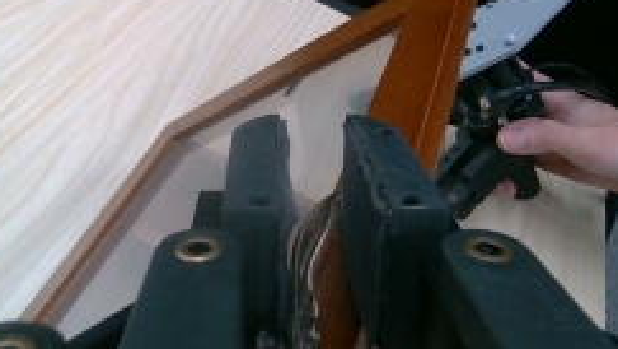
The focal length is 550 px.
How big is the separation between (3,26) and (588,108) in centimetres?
42.4

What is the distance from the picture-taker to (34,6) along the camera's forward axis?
1.378ft

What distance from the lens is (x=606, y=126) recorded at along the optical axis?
362mm

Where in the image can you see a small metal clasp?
(306, 268)

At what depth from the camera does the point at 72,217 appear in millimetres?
328

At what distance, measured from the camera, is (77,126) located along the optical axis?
367 millimetres

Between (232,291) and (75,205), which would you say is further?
(75,205)

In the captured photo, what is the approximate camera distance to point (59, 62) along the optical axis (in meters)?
0.395

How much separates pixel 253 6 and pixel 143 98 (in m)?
0.161

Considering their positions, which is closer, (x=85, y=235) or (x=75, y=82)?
(x=85, y=235)

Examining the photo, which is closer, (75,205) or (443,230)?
(443,230)

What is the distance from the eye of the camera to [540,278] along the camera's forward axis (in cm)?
7.0

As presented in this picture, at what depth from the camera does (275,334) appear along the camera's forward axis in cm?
8.5

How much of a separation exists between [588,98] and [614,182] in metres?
0.059

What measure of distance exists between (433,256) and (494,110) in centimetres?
29.3

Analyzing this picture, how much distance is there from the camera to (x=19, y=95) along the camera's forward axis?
36.6 cm

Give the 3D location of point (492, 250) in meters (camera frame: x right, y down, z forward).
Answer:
(0.024, 0.010, 0.076)

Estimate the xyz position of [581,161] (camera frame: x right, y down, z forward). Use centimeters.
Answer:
(16.8, -0.9, 36.0)
